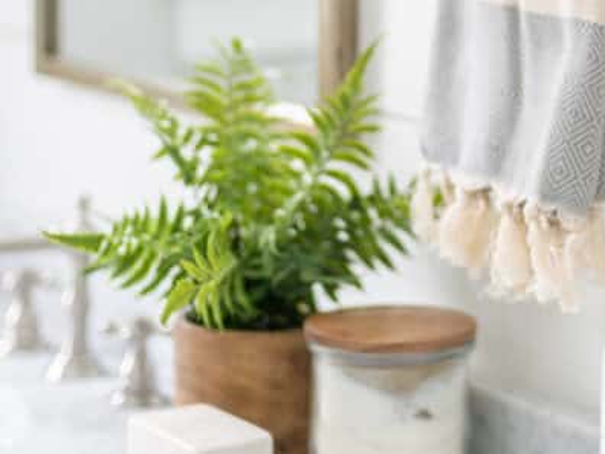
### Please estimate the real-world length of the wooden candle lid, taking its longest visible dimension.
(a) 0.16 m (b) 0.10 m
b

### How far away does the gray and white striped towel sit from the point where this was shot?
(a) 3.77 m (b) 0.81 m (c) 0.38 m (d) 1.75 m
d

